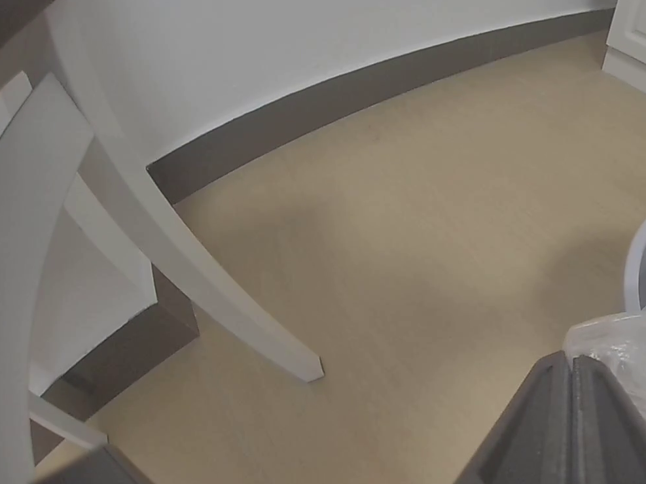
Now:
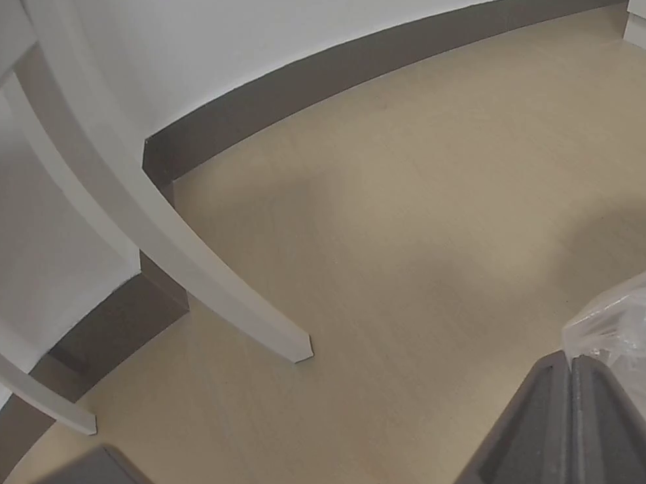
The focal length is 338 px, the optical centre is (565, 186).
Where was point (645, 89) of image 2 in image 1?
[621, 122]
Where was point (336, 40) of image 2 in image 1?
[331, 73]
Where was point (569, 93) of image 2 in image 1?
[550, 127]
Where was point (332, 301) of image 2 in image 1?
[339, 326]
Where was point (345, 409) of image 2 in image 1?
[357, 423]
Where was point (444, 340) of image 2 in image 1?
[443, 360]
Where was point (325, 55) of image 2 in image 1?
[321, 87]
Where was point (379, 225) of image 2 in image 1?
[379, 256]
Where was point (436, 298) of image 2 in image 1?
[433, 323]
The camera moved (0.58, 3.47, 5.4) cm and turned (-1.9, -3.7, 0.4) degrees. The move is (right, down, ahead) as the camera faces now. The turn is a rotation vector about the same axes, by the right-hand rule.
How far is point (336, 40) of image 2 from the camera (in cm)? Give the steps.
Same point in image 1: (331, 73)
Lens distortion: too large to triangulate
Depth by eye ≈ 51.6 cm
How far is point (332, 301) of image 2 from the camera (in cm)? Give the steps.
Same point in image 1: (339, 326)
Lens distortion: too large to triangulate
Depth by eye ≈ 32.5 cm
